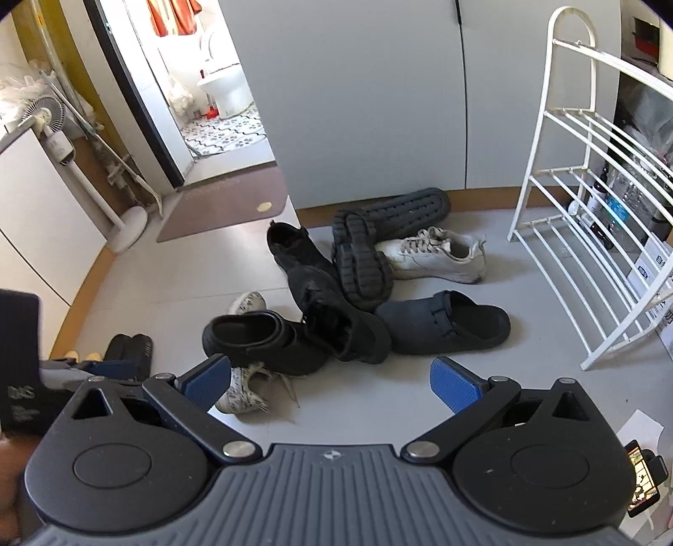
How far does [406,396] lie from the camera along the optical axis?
579 millimetres

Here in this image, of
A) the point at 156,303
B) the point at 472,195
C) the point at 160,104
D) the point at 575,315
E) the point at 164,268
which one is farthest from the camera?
the point at 160,104

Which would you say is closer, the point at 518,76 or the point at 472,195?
the point at 518,76

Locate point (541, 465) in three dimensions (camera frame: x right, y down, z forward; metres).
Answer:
(0.042, 0.036, 0.044)

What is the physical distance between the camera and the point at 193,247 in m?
1.048

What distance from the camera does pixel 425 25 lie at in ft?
1.498

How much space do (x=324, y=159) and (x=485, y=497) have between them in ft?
2.604

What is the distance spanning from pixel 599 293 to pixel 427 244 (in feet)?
1.524

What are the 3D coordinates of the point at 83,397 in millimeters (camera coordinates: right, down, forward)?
(-72, 32, 64)

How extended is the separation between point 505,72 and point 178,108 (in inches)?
104.46

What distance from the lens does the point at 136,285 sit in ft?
3.287

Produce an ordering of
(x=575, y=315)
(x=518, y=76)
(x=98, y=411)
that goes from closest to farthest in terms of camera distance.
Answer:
(x=98, y=411) < (x=518, y=76) < (x=575, y=315)

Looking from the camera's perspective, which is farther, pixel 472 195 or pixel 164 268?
pixel 164 268

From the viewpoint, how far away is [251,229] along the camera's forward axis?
102.8 cm

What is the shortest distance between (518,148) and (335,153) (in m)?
0.488

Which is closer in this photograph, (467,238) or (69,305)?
(467,238)

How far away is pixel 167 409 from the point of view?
68 mm

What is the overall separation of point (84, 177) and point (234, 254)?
855 mm

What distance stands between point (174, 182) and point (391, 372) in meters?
1.368

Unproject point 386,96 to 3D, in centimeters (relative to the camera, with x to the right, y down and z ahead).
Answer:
(12.0, -42.4, 60.4)

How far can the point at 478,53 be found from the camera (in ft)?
1.597

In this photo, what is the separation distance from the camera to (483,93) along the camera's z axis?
1.847 ft

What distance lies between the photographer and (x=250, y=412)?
62.4 cm
